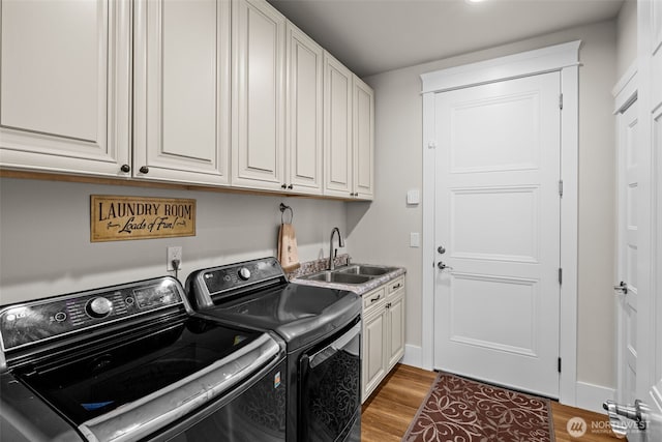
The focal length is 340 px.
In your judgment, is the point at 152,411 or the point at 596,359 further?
the point at 596,359

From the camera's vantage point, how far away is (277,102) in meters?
1.80

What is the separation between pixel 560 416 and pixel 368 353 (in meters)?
1.30

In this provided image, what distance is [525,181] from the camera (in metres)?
2.47

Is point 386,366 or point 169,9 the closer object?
point 169,9

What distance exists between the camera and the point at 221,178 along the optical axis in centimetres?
149

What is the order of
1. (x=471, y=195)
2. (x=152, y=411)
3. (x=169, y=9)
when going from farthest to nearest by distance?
(x=471, y=195)
(x=169, y=9)
(x=152, y=411)

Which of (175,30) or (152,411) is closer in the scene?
(152,411)

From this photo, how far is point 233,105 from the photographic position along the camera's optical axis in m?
1.53

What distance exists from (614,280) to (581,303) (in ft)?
0.83

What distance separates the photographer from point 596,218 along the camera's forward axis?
2262 millimetres

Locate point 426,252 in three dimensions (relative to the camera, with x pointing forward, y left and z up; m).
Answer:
(2.82, -0.80, -0.26)

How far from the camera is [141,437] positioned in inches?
27.7

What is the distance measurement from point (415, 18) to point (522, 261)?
185cm

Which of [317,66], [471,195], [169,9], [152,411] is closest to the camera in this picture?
[152,411]

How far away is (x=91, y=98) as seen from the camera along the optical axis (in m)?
1.04

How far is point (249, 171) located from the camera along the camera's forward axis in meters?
1.63

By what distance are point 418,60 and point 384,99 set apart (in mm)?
414

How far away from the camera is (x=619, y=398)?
211 cm

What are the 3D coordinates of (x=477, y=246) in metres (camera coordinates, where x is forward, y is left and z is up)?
(2.65, -1.15, -0.20)

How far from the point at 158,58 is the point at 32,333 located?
98cm

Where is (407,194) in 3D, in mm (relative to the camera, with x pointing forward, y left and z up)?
(2912, -654, 231)

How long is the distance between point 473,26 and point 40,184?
2553 millimetres
